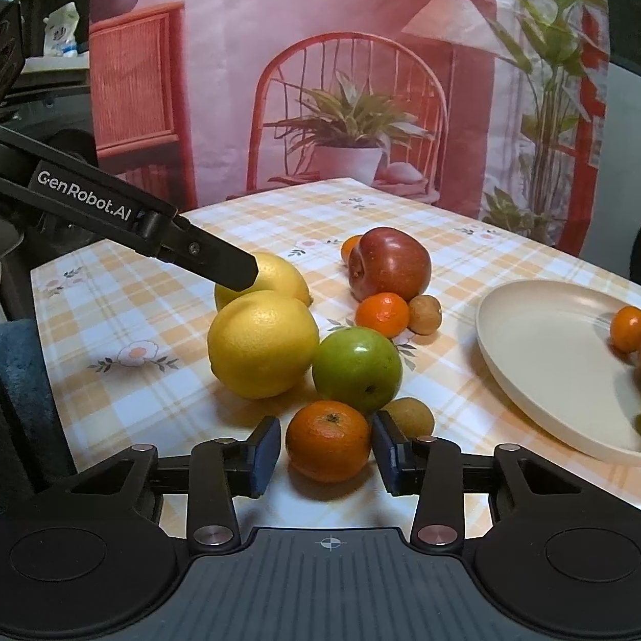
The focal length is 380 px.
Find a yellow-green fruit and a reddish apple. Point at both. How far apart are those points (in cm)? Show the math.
Yellow-green fruit: at (262, 339), depth ~ 18.0 cm
Reddish apple: at (387, 261), depth ~ 25.2 cm
Difference in the image plane ~ 8.8 cm
Depth difference = 25.2 - 18.0 = 7.2 cm
Distance = sqrt(difference in the image plane**2 + depth difference**2) = sqrt(8.8**2 + 7.2**2) = 11.4 cm
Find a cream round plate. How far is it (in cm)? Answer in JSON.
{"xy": [543, 339], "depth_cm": 24.7}
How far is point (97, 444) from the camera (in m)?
0.175
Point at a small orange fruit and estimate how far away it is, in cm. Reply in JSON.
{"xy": [328, 444], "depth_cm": 13.0}
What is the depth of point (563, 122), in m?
0.701
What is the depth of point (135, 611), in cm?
3.6
